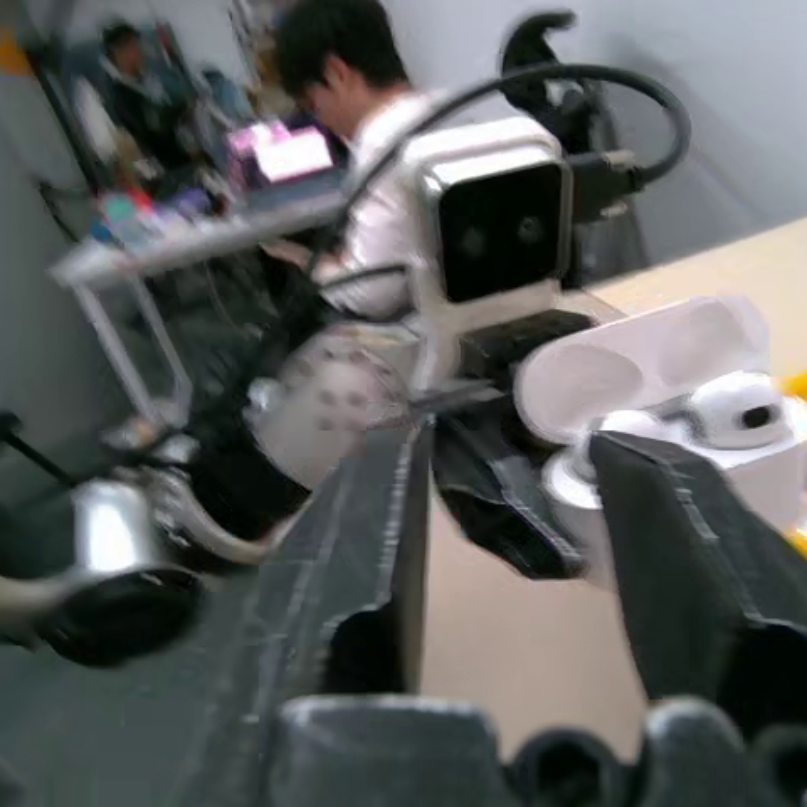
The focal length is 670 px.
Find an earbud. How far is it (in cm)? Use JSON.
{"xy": [737, 411], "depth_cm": 13.1}
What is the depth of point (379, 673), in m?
0.062
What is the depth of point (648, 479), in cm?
8.0
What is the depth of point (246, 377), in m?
0.286
